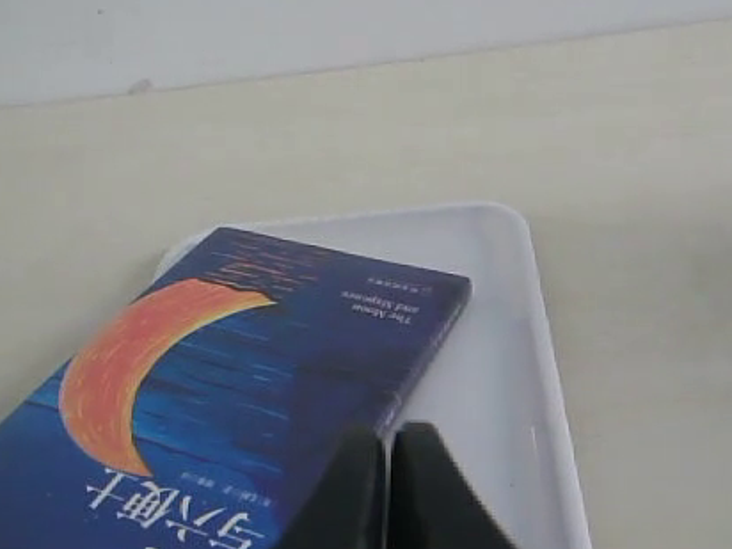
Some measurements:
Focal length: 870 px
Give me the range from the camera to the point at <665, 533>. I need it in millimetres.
308 mm
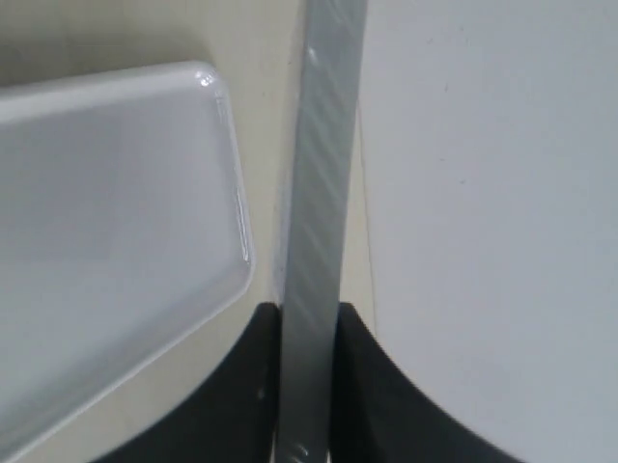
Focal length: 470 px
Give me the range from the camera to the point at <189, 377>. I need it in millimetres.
396 mm
